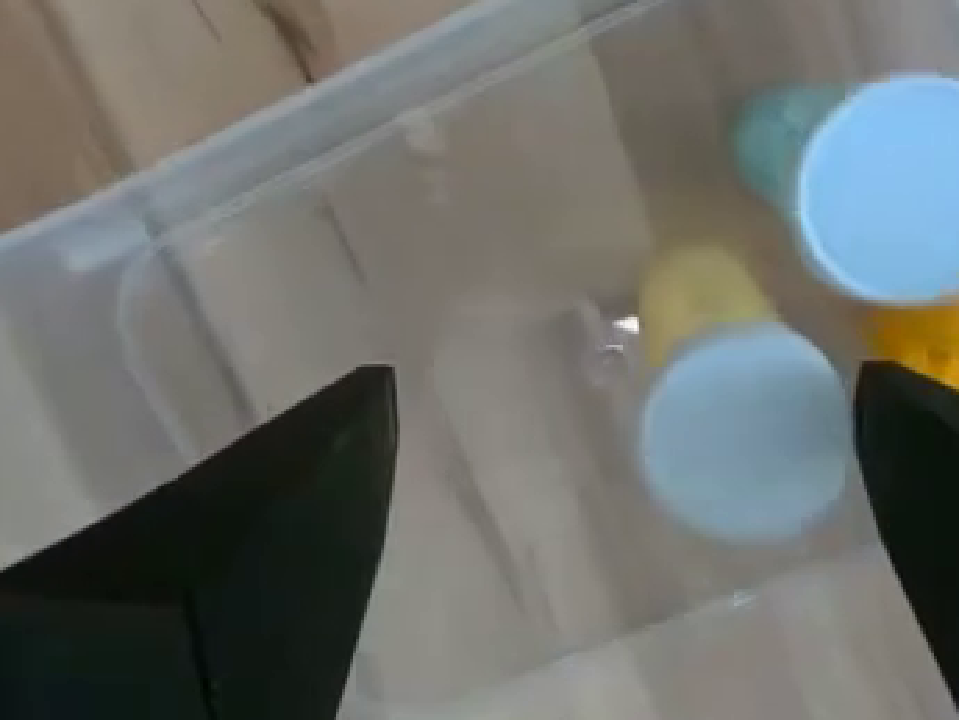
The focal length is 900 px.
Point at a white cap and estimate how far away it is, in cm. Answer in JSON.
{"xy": [746, 401], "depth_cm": 10.8}
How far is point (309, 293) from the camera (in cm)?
17.7
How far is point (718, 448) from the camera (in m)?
0.109
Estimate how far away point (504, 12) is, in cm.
16.4
